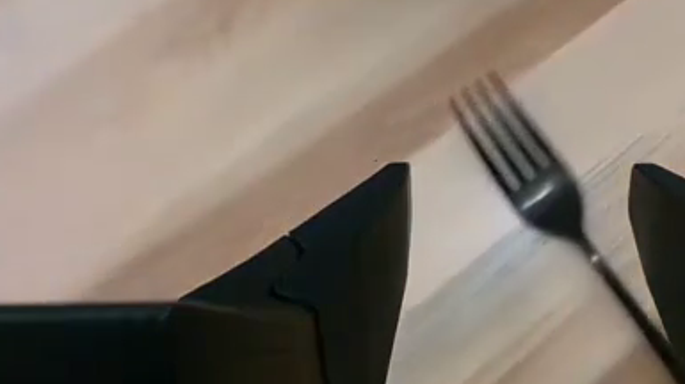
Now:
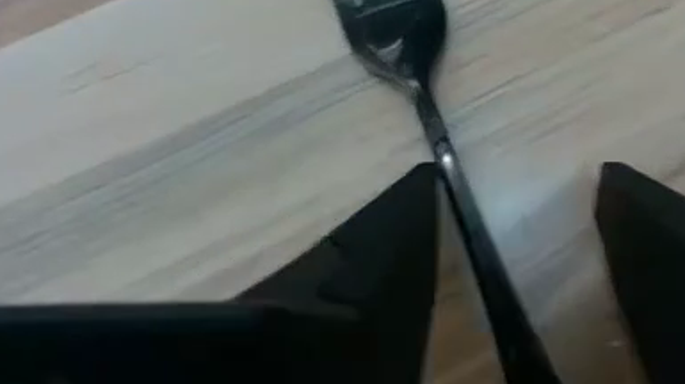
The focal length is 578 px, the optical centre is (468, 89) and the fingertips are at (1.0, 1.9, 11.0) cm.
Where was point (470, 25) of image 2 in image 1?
[604, 180]
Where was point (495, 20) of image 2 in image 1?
[620, 173]
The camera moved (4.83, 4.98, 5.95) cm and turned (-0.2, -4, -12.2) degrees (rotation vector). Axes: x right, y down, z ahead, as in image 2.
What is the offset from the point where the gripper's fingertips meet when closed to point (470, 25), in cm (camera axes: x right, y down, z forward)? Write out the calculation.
Match in image 1: (604, 180)
Lens distortion: small
With the camera's turn undone = (604, 180) rotated by (0.2, 4, 12.2) degrees = (624, 211)
Disparity in y = 211 - 25 = 186 px
Pixels from centre = 211 - 89 = 122 px
Depth = (focal length · move down - pixels from centre · move ahead) / disparity = (578 · 4.98 - 122 · 5.95) / 186 = (2878.44 - 725.9) / 186 = 2152.54 / 186 = 11.6 cm
Right of the camera = (x - centre x) · depth / focal length = (470 - 468) · 11.6 / 578 = 0.0 cm
Down from the camera = (y - centre y) · depth / focal length = (25 - 89) · 11.6 / 578 = -1.3 cm
Offset = (right, down, depth) - fingertips = (0.0, -1.3, 11.6) - (1.0, 1.9, 11.0) = (-1.0, -3.2, 0.6) cm
If I closed now, would that point be between the fingertips? no
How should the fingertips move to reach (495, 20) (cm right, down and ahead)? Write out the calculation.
Match in image 1: (620, 173)
Lens distortion: small
With the camera's turn undone = (620, 173) rotated by (0.2, 4, 12.2) degrees = (642, 208)
Disparity in y = 208 - 20 = 188 px
Pixels from centre = 208 - 89 = 119 px
Depth = (focal length · move down - pixels from centre · move ahead) / disparity = (578 · 4.98 - 119 · 5.95) / 188 = (2878.44 - 708.05) / 188 = 2170.39 / 188 = 11.5 cm
Right of the camera = (x - centre x) · depth / focal length = (495 - 468) · 11.5 / 578 = 0.5 cm
Down from the camera = (y - centre y) · depth / focal length = (20 - 89) · 11.5 / 578 = -1.4 cm
Offset = (right, down, depth) - fingertips = (0.5, -1.4, 11.5) - (1.0, 1.9, 11.0) = (-0.5, -3.3, 0.5) cm
If I closed now, would that point be between the fingertips? no
